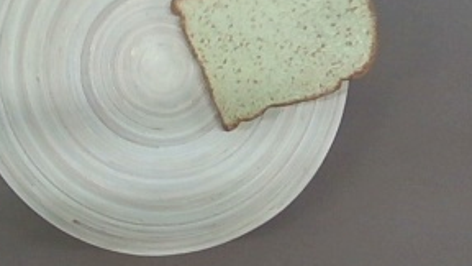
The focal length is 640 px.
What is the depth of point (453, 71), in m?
0.56
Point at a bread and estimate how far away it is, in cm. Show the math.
Location: (282, 33)
Endpoints: (199, 63), (370, 1)
Size in pixels = √((370 - 199)² + (63 - 1)²) = 182 px
Actual size ≈ 14.0 cm
Depth = focal length × actual size / size in pixels = 640 × 14.0 / 182 = 49.2 cm
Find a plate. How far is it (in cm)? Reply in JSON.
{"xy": [92, 112], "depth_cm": 52.2}
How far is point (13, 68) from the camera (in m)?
0.49
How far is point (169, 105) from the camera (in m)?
0.53
